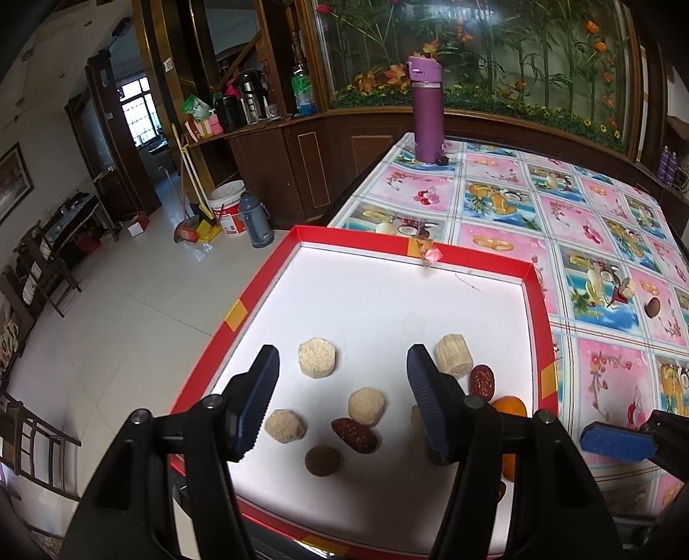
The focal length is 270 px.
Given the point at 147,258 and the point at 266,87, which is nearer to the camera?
the point at 266,87

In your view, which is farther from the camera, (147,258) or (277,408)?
(147,258)

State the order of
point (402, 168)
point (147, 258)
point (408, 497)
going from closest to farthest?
point (408, 497)
point (402, 168)
point (147, 258)

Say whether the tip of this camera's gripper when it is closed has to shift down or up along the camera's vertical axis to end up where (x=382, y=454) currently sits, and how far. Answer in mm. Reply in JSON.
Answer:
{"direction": "down", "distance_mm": 76}

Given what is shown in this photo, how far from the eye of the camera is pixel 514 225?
0.304 meters

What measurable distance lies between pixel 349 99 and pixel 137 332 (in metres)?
1.846

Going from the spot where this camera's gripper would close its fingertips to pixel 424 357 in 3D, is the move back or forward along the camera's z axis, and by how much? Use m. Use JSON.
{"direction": "back", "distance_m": 0.028}

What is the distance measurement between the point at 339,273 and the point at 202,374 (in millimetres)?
161

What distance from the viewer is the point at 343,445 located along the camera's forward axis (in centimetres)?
15.3

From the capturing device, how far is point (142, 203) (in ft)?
8.289

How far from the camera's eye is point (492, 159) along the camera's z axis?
467 mm

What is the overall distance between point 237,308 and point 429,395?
0.584ft

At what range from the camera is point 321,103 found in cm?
118.3

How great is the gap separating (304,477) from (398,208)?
0.338 metres

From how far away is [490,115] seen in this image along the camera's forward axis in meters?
0.912

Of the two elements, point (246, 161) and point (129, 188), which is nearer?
point (246, 161)

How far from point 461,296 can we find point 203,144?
2.018m

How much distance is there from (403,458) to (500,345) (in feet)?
0.402

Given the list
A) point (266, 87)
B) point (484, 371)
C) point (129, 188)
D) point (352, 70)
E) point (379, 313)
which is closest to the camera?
point (484, 371)

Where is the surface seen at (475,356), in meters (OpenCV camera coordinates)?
(0.107, 0.058, 0.187)

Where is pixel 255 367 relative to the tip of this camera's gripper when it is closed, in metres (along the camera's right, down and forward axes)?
(-0.034, -0.002, -0.033)

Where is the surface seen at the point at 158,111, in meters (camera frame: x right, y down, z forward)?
(-1.432, -1.346, 1.361)

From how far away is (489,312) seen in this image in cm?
21.5

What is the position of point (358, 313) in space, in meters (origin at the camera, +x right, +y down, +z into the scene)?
(0.015, 0.026, 0.230)

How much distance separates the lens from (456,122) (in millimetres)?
995

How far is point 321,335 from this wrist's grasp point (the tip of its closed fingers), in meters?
0.089

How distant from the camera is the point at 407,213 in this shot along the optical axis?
351mm
